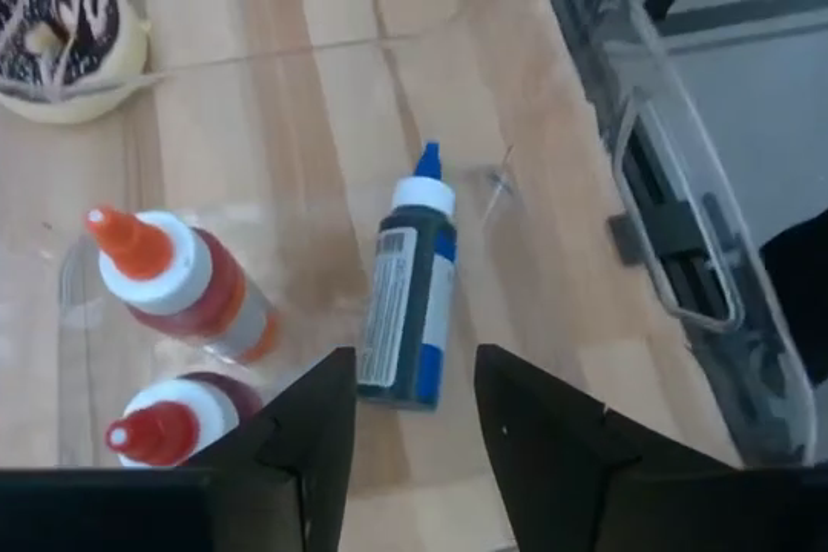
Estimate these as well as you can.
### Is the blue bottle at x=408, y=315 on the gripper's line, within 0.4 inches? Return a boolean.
false

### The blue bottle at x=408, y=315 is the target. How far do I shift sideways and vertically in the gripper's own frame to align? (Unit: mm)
Move the gripper 2 millimeters to the right and 22 millimeters down.

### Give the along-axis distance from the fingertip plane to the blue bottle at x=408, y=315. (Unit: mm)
About 79 millimeters along the axis.

